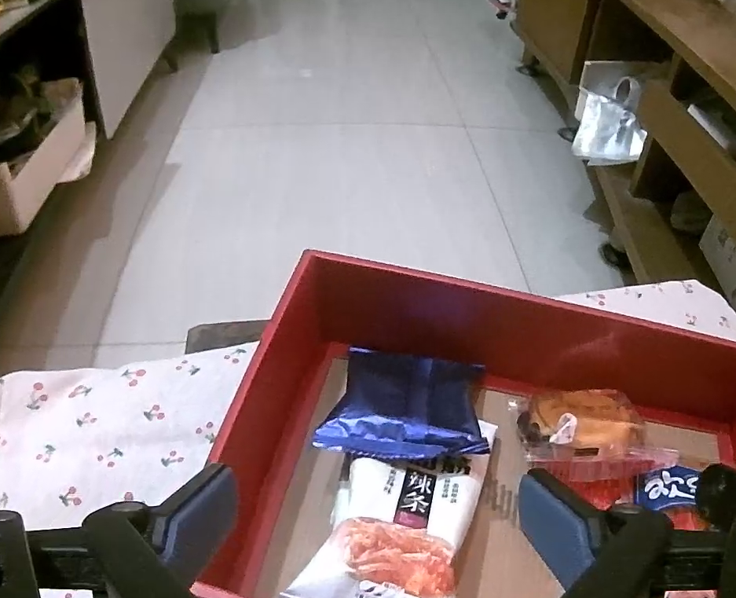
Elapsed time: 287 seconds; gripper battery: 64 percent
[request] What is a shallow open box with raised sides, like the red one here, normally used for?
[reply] It is normally used for holding or carrying items together.
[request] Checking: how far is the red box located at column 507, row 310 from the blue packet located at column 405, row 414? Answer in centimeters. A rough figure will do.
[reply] 8
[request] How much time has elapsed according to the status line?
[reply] The elapsed time is 287 seconds.
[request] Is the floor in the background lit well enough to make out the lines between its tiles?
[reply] Yes, the lighting is good enough to see the lines between the floor tiles.
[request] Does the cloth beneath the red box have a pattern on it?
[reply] Yes, the cloth has a small repeated print on it.
